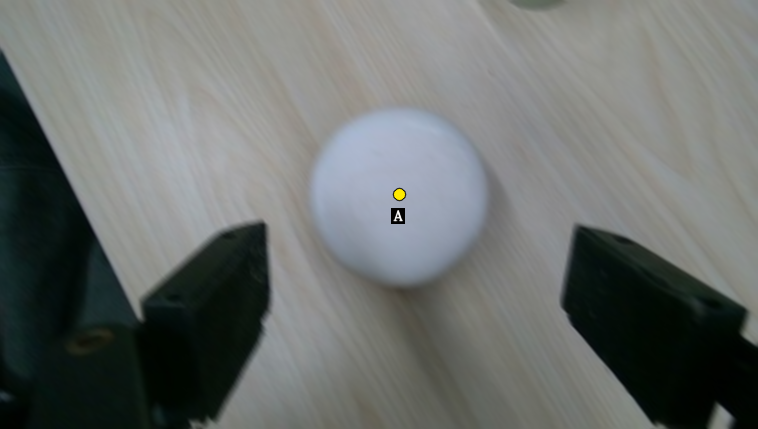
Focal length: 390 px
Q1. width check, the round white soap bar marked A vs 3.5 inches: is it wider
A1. No.

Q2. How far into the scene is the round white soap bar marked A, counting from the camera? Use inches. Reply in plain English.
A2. The round white soap bar marked A sits about 5.2 inches away.

